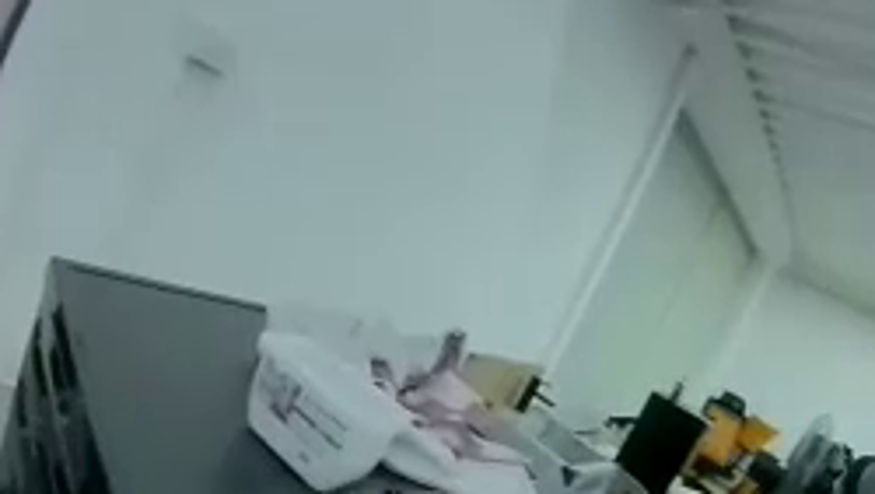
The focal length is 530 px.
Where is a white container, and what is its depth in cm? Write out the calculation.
Location: (327, 422)
Edges: (260, 358), (377, 465)
Apparent size = √((377 − 260)² + (465 − 358)²) = 159 px
Actual size ≈ 14.9 cm
Depth = focal length × actual size / apparent size = 530 × 14.9 / 159 = 49.7 cm
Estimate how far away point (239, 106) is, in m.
1.131
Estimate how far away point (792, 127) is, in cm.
271.3
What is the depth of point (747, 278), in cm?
476.4
